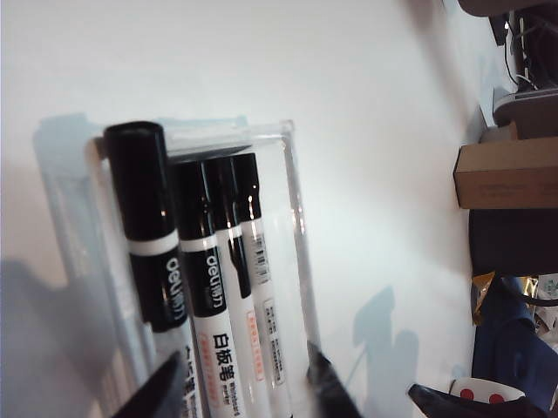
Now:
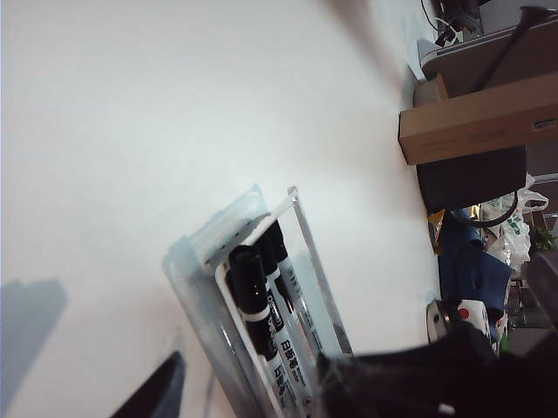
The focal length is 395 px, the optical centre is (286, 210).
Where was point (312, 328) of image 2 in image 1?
[273, 336]
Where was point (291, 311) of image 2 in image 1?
[245, 295]
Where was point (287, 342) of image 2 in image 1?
[223, 337]
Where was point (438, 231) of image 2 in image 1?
[482, 297]
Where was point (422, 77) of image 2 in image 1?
[492, 125]
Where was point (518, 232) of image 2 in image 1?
out of view
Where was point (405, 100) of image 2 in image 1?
[470, 140]
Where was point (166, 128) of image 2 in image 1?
out of view
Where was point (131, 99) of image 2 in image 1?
out of view
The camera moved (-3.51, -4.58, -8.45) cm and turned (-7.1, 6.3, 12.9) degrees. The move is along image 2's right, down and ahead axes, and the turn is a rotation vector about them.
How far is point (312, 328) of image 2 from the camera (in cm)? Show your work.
Same point in image 1: (273, 336)
Lens distortion: small
Without the rotation = (273, 336) rotated by (7.1, -6.3, -12.9) degrees = (253, 289)
Disparity in x = 253 - 312 = -59 px
Pixels from centre = 253 - 286 = -33 px
Depth = (focal length * move right - pixels from centre * move ahead) / disparity = (395 * (-3.51) - (-33) * (-8.45)) / (-59) = (-1386.45 - 278.85) / (-59) = -1665.3 / (-59) = 28.2 cm
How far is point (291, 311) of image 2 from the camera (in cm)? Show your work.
Same point in image 1: (245, 295)
Lens distortion: small
Without the rotation = (245, 295) rotated by (7.1, -6.3, -12.9) degrees = (217, 258)
Disparity in x = 217 - 291 = -74 px
Pixels from centre = 217 - 286 = -69 px
Depth = (focal length * move right - pixels from centre * move ahead) / disparity = (395 * (-3.51) - (-69) * (-8.45)) / (-74) = (-1386.45 - 583.05) / (-74) = -1969.5 / (-74) = 26.6 cm
